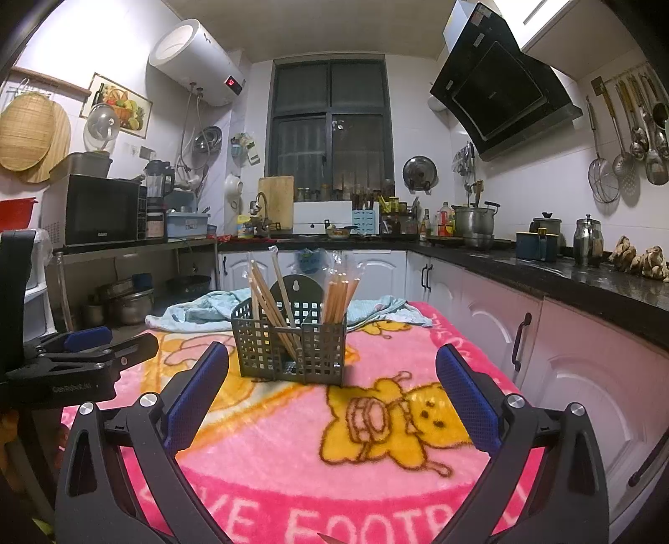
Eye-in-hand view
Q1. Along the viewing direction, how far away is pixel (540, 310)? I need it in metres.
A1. 0.36 metres

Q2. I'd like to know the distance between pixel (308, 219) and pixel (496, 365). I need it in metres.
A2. 1.86 metres

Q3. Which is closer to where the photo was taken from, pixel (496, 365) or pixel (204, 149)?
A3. Pixel (496, 365)

